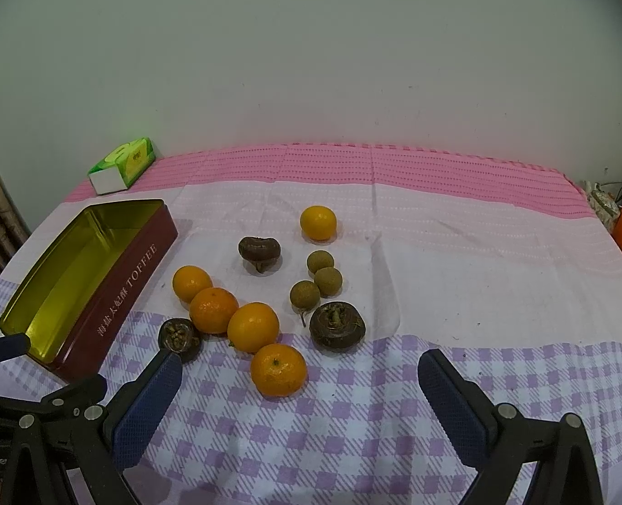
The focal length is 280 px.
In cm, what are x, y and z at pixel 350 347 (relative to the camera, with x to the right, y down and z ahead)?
(3.1, 7.4, 21.1)

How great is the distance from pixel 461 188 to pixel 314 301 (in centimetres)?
31.4

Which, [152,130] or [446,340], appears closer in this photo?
[446,340]

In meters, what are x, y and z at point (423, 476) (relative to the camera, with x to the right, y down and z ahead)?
(0.072, 0.136, 0.122)

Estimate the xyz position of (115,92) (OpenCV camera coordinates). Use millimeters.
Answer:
(-421, -362, 430)

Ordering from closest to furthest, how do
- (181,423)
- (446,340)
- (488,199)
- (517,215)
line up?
1. (181,423)
2. (446,340)
3. (517,215)
4. (488,199)

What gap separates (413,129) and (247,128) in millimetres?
311

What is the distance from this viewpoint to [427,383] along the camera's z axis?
9.2 centimetres

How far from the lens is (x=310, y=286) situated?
9.12 inches

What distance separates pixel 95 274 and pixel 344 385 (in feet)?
1.073

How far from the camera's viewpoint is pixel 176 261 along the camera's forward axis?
293mm

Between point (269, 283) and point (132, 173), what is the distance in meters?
0.423

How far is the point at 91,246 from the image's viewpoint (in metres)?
0.328

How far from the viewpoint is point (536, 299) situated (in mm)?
228

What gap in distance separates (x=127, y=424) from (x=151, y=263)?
0.853 ft

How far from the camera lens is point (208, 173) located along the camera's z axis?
45.2 cm

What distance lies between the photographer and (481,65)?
0.346 m

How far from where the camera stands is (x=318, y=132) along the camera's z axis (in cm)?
48.9

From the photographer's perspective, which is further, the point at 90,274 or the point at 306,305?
the point at 90,274

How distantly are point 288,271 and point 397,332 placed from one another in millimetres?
122

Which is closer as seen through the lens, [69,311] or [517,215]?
[69,311]

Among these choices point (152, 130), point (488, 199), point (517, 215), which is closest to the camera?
point (517, 215)

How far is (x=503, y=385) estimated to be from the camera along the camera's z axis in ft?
0.558
